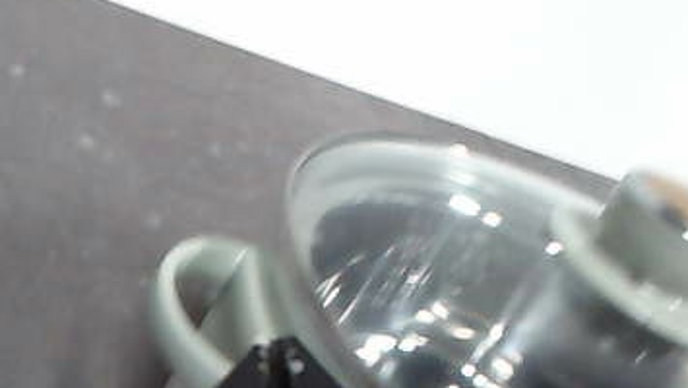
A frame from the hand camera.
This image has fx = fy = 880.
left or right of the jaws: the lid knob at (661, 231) right
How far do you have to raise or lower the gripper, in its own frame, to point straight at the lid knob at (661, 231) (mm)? down 35
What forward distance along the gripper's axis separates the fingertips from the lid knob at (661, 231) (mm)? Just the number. 134
